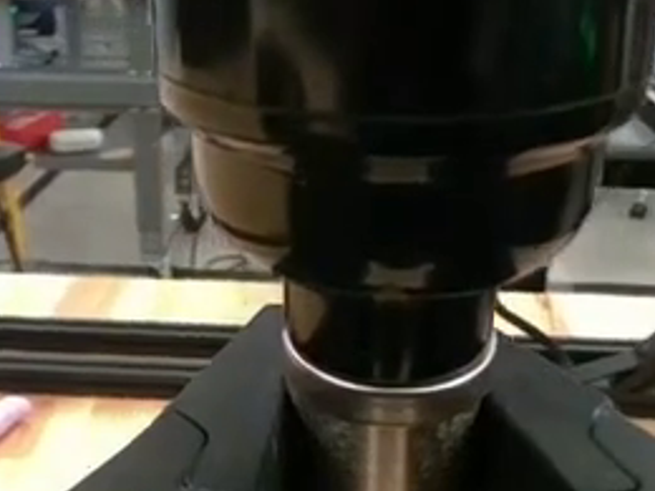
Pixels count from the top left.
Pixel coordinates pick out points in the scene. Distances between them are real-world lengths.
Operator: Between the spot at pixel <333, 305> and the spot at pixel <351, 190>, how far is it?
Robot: Roughly 13 millimetres
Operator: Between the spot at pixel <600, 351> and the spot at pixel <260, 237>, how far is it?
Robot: Roughly 480 millimetres
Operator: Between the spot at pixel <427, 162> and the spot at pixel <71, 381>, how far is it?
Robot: Roughly 432 millimetres
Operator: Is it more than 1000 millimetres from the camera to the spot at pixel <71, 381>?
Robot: No
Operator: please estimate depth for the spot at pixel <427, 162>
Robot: Roughly 64 millimetres
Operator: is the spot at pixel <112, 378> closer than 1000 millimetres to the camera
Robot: Yes
